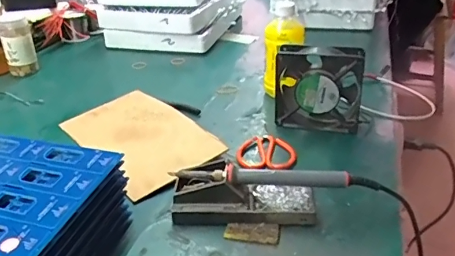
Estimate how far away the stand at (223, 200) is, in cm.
51.1
